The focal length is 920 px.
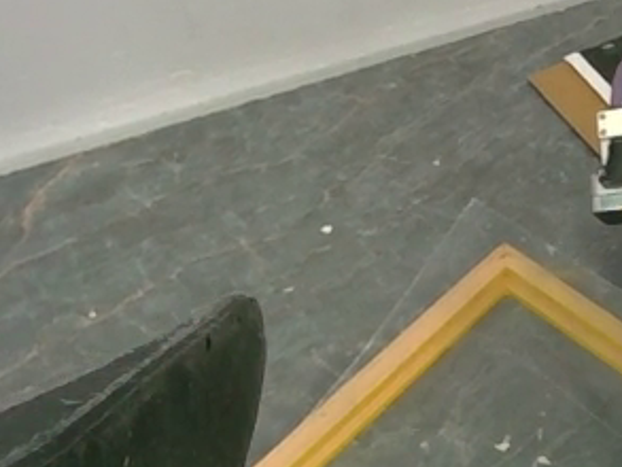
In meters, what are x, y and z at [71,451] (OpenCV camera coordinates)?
(-0.022, 0.021, 0.096)

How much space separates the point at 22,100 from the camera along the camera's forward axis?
0.72 m

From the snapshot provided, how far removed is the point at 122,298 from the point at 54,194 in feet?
0.37

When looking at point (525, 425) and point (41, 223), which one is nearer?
point (525, 425)

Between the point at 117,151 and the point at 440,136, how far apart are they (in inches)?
9.36

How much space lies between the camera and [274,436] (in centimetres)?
55.9

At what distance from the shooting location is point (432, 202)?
0.66 meters

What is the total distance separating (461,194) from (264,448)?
22.6 cm

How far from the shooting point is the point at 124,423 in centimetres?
10.6

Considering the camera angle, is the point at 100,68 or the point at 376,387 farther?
the point at 100,68

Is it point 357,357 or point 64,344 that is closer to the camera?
point 357,357

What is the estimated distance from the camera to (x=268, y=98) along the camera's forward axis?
74.9 cm

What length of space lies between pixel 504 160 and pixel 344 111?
5.28 inches

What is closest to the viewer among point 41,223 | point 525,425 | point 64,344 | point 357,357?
point 525,425

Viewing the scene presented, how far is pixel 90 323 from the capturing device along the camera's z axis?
631 millimetres

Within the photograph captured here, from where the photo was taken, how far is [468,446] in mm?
534

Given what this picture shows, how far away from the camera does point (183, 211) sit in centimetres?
68.2

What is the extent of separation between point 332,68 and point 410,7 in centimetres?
8.4

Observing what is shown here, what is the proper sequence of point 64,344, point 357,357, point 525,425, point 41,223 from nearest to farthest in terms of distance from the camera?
1. point 525,425
2. point 357,357
3. point 64,344
4. point 41,223

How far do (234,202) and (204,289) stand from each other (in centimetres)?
7.7

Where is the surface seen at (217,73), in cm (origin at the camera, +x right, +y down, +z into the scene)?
(-6.9, -12.6, 75.5)

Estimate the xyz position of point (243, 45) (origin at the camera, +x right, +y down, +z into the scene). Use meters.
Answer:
(-0.049, -0.147, 0.744)

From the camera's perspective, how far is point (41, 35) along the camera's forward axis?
0.69m
